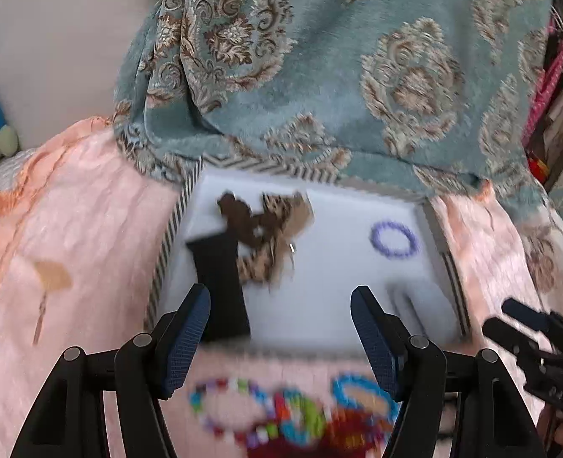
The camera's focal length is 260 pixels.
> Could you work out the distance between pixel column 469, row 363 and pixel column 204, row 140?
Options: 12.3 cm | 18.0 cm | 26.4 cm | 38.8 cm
38.8 cm
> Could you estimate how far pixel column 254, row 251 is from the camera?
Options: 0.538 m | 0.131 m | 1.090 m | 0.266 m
0.266 m
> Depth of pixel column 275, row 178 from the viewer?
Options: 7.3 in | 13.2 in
13.2 in
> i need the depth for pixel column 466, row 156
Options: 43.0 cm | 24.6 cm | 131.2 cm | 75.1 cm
43.0 cm
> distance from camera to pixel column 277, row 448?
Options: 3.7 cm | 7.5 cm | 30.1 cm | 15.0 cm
15.0 cm
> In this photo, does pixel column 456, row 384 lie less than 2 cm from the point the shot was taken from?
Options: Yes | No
No
